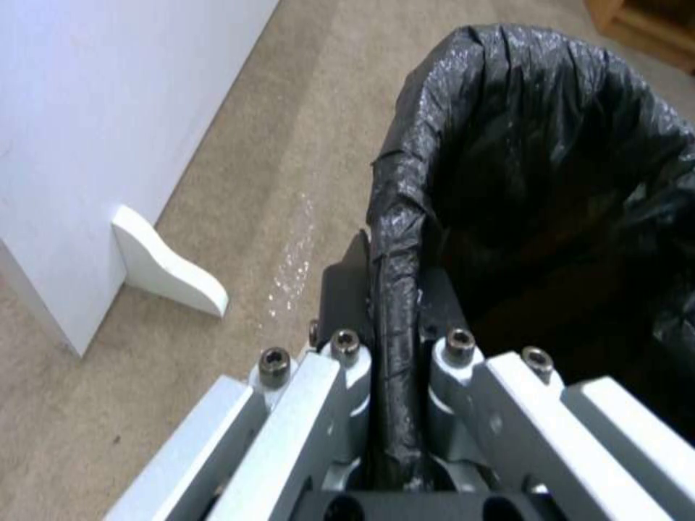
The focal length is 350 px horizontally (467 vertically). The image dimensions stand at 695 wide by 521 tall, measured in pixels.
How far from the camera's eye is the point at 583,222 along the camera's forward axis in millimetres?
189

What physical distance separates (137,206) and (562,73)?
489 millimetres

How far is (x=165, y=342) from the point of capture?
0.471 metres

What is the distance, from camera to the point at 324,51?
875 millimetres

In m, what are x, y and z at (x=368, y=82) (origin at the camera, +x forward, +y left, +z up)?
(0.860, -0.047, 0.322)

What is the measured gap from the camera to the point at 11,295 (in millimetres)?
451

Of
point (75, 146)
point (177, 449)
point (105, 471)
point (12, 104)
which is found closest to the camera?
point (177, 449)

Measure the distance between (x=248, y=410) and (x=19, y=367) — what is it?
0.507 m

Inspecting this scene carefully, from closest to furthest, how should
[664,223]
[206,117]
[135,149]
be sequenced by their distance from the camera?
[664,223] → [135,149] → [206,117]

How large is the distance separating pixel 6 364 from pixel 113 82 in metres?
0.286

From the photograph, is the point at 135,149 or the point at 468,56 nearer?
the point at 468,56

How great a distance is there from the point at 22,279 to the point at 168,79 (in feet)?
0.845

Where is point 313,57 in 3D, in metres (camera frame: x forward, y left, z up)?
(0.852, 0.084, 0.365)

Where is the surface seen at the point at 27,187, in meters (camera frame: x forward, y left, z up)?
(0.296, 0.272, 0.045)

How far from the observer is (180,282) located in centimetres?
46.9

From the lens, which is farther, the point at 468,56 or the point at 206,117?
the point at 206,117

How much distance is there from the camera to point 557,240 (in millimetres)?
194

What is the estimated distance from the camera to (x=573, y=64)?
0.147 m

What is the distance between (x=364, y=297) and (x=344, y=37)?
3.052ft

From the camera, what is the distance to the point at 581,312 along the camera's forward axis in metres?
0.209

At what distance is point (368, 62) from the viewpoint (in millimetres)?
902

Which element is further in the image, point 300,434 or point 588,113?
point 588,113

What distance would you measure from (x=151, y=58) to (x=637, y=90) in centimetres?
47.6
